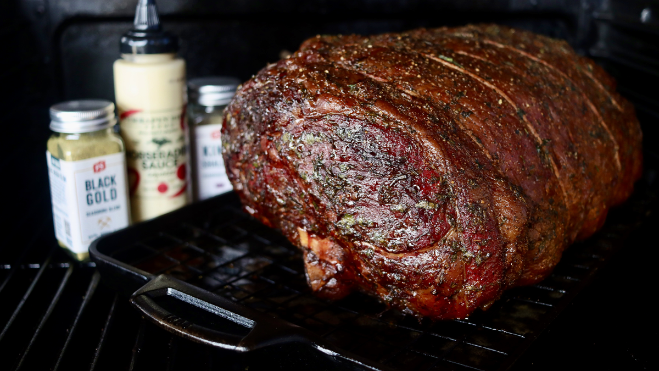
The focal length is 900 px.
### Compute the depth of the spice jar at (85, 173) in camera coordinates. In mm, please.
680 millimetres.

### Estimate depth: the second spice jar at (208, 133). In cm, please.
Roughly 77.1 centimetres.

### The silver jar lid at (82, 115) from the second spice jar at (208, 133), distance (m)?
Roughly 0.128 metres in a straight line.

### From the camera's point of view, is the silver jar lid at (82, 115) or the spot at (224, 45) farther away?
That's the spot at (224, 45).

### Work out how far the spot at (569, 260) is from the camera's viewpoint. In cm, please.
About 66.8 centimetres from the camera.

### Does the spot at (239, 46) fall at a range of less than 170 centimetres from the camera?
Yes

